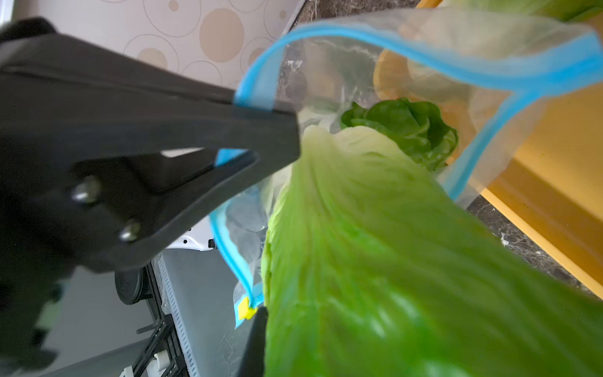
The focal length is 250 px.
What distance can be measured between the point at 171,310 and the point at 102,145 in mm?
832

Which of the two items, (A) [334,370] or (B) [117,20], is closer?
(A) [334,370]

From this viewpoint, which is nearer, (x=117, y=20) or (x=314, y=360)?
(x=314, y=360)

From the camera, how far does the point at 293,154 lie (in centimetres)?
8.6

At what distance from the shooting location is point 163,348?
2.460ft

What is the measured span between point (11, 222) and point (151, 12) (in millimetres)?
520

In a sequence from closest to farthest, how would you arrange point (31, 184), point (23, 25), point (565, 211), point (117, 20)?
point (31, 184) → point (23, 25) → point (565, 211) → point (117, 20)

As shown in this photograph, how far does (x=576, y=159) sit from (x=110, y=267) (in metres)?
0.410

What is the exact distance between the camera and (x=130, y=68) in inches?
2.74

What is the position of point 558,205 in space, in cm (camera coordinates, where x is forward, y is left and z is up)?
(29.4, -27.0, -1.6)

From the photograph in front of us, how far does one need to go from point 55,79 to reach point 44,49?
0.046 feet

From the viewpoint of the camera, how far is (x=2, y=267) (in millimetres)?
56

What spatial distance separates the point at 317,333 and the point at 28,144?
8.1 centimetres

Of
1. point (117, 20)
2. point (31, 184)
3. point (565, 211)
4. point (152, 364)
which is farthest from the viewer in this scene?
point (152, 364)

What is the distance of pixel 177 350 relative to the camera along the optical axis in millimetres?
706

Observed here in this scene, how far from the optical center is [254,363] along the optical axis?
6.7cm

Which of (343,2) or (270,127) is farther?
(343,2)

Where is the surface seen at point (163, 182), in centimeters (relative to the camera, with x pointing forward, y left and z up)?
(9.8, 5.6, 0.2)

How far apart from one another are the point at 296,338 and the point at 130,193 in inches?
2.71

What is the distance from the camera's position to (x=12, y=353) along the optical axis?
0.062 meters

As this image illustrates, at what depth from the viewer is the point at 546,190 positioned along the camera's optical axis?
299 mm

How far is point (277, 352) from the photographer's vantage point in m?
0.071

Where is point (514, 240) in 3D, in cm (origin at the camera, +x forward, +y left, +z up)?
(31.6, -24.2, -5.4)
